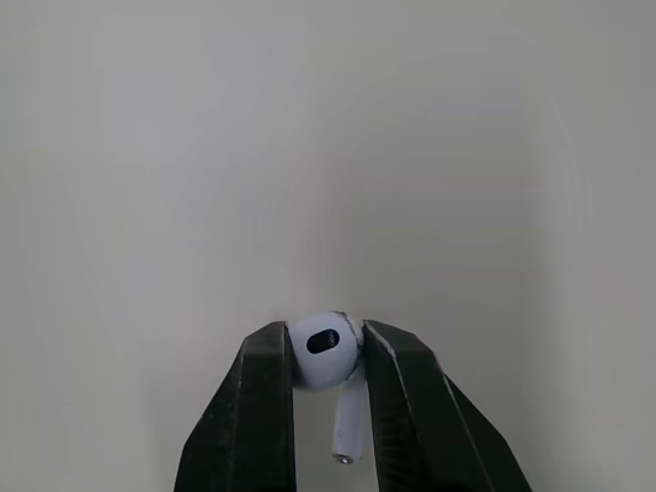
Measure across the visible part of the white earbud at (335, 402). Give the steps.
Physical span ~ 3.1 cm
Opposite edges: (322, 314), (345, 462)
Span in the image = sqrt((345 - 322)**2 + (462 - 314)**2) = 150 px
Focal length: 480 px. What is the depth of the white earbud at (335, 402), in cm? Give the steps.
Distance = focal length * physical span / span in the image = 480 * 3.1 / 150 = 9.9 cm
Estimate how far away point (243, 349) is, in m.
0.083
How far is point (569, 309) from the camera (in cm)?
10.3
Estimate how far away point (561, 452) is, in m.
0.104
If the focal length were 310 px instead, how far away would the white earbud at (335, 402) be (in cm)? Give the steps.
Distance = focal length * physical span / span in the image = 310 * 3.1 / 150 = 6.4 cm
